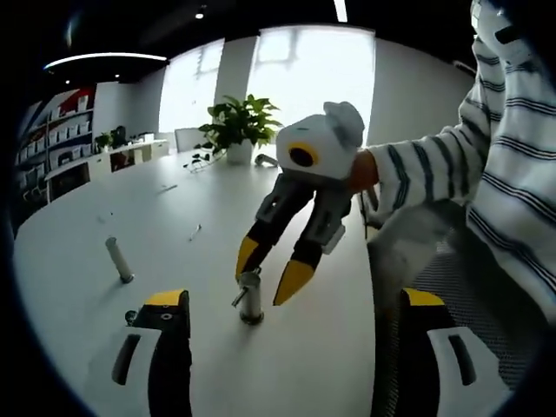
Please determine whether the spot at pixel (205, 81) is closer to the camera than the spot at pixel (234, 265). no
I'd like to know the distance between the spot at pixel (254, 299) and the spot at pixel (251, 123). A string stretched from the spot at pixel (254, 299) to the spot at pixel (251, 123) would measure 849 mm.
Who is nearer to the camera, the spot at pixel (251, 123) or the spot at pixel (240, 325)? Out of the spot at pixel (251, 123) and the spot at pixel (240, 325), closest to the camera is the spot at pixel (240, 325).
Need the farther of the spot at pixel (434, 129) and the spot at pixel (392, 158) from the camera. When the spot at pixel (434, 129) and the spot at pixel (392, 158) are compared by camera distance, the farther is the spot at pixel (434, 129).
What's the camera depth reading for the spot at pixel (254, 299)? From the viewpoint of this photo, the spot at pixel (254, 299) is 155 mm away.
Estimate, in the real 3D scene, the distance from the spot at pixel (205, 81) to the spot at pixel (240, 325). Measured in 3D, the distance from the spot at pixel (205, 81) to the spot at pixel (240, 325) is 3727 mm.
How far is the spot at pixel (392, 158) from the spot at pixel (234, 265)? In the real scene, the spot at pixel (392, 158) and the spot at pixel (234, 265) are separated by 265 mm, point to point.
